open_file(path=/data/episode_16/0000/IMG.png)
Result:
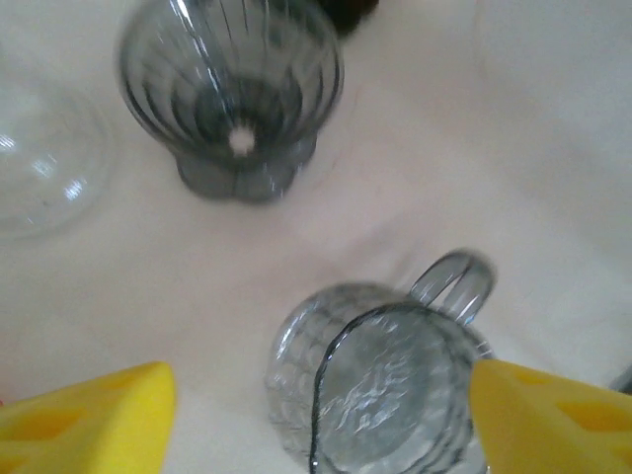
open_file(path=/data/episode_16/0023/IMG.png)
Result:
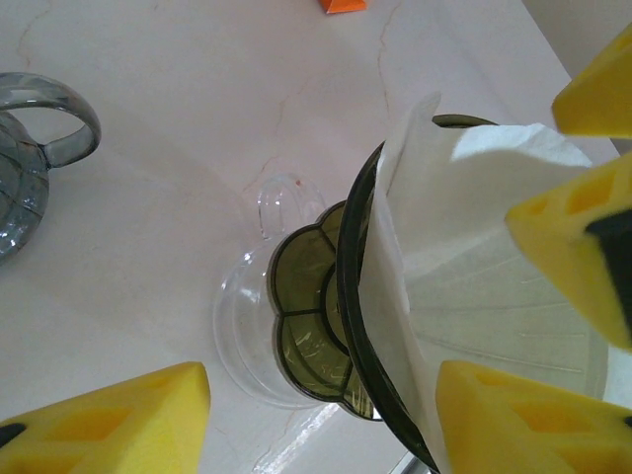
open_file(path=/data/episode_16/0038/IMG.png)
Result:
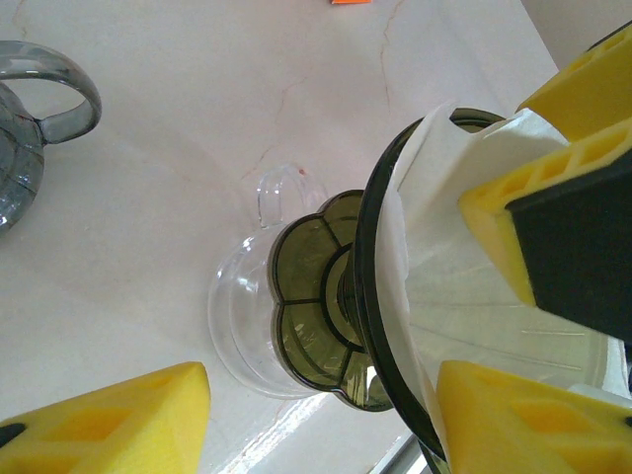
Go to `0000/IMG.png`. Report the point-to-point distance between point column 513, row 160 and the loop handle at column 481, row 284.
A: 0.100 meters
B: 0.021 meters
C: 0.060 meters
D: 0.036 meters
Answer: A
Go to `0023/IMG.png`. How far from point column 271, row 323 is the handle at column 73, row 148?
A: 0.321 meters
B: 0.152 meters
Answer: B
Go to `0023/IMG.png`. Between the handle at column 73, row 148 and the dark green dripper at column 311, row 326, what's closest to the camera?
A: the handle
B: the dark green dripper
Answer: B
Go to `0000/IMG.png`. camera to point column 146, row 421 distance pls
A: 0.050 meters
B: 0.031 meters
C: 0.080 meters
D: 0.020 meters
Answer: C
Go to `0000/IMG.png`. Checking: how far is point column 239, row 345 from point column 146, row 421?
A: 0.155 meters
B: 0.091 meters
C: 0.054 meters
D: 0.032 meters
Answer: A
